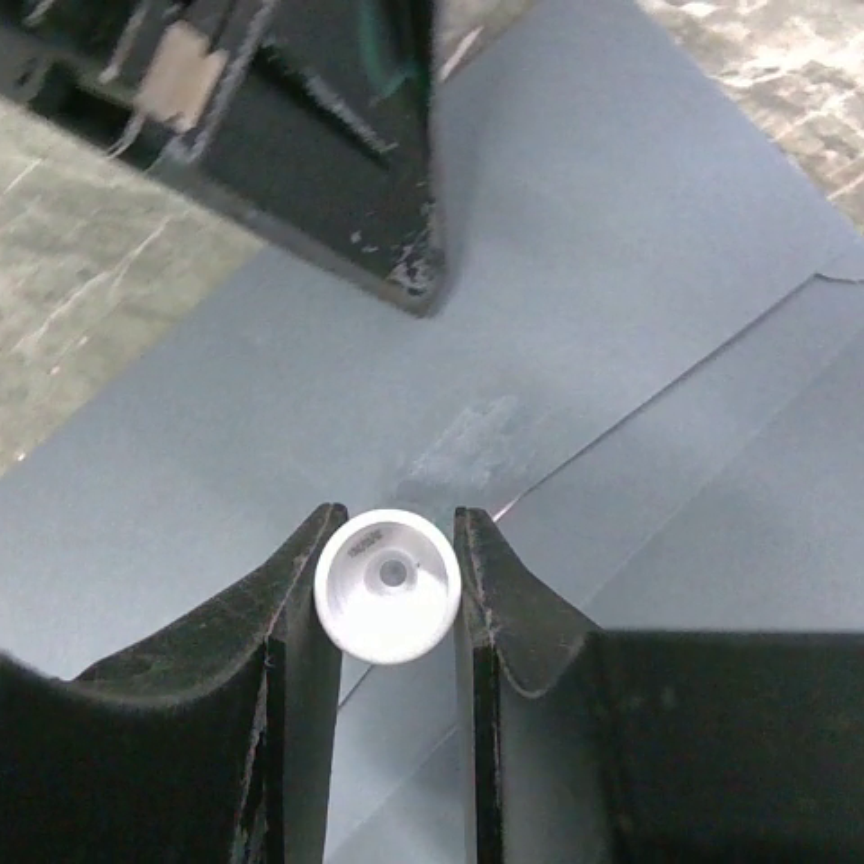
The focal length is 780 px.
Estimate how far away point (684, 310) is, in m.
0.18
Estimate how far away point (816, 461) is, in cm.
18.4
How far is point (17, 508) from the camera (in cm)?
17.5
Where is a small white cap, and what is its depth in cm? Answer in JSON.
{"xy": [386, 567], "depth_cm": 11.5}
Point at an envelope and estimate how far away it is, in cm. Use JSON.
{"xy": [666, 382], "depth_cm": 18.3}
